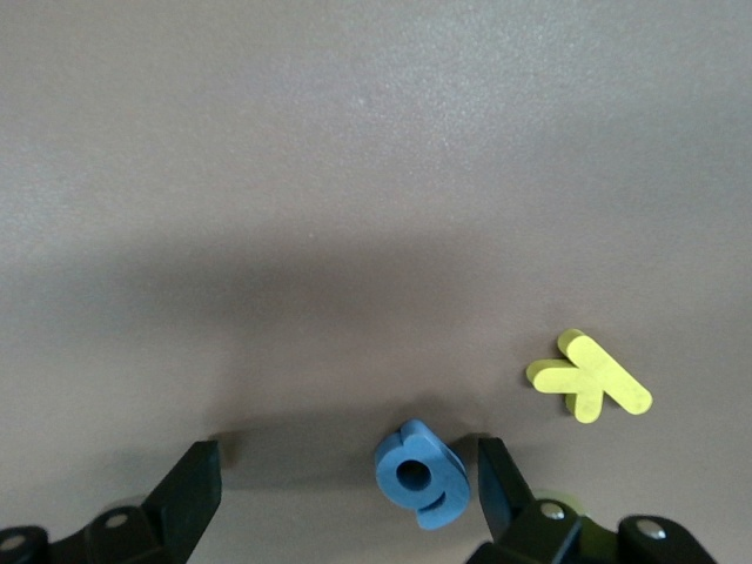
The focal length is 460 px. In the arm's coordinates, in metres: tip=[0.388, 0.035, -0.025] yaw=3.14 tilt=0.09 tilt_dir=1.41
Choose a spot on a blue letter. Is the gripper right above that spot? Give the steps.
Blue letter: pixel (421, 472)
Spot straight below the gripper: (348, 449)
Gap right in the picture: about 0.024 m
Gap up in the picture: about 0.004 m
Picture right, in the arm's axes = (cos(yaw), sin(yaw)) = (cos(3.14), sin(3.14)) = (-1.000, 0.002)
Picture up, in the arm's axes = (-sin(yaw), cos(yaw)) = (-0.002, -1.000)
Move = gap right * picture right + gap up * picture up = 0.024 * (-1.000, 0.002) + 0.004 * (-0.002, -1.000) = (-0.024, -0.004) m
Target = tip + move = (0.388, 0.035) + (-0.024, -0.004) = (0.364, 0.031) m
Distance to move = sqrt((-0.024)^2 + (-0.004)^2) = 0.024 m
Lined up (within 0.02 m)? 0.024 >= 0.02, so no
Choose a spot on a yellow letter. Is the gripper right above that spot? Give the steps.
Yellow letter: pixel (590, 376)
Spot straight below the gripper: (348, 449)
Gap right in the picture: about 0.073 m
Gap up in the picture: about 0.037 m
Picture right, in the arm's axes = (cos(yaw), sin(yaw)) = (cos(3.14), sin(3.14)) = (-1.000, 0.002)
Picture up, in the arm's axes = (-sin(yaw), cos(yaw)) = (-0.002, -1.000)
Move = gap right * picture right + gap up * picture up = 0.073 * (-1.000, 0.002) + 0.037 * (-0.002, -1.000) = (-0.073, -0.037) m
Target = tip + move = (0.388, 0.035) + (-0.073, -0.037) = (0.315, -0.002) m
Distance to move = sqrt((-0.073)^2 + (-0.037)^2) = 0.082 m
Lined up (within 0.02 m)? 0.082 >= 0.02, so no
